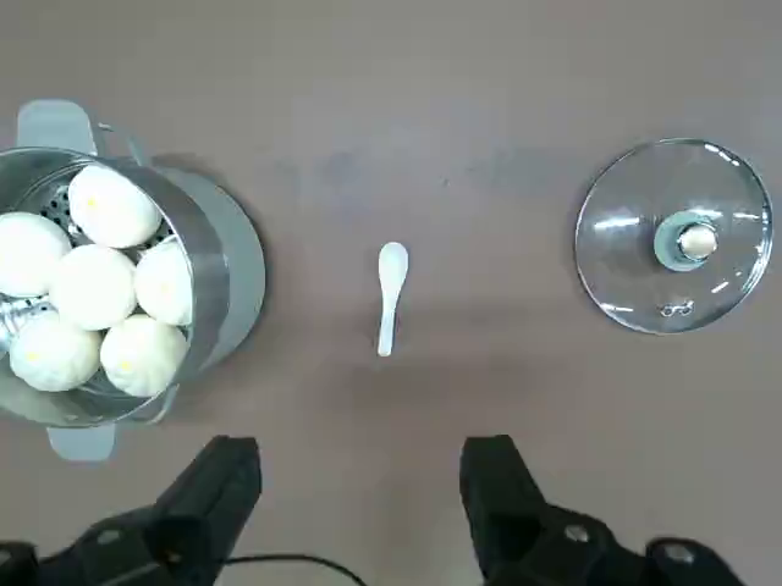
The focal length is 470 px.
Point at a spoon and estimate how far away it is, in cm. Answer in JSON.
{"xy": [391, 286], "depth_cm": 58.5}
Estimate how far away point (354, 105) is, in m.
0.560
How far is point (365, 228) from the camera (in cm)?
58.3
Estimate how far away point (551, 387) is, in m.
0.610
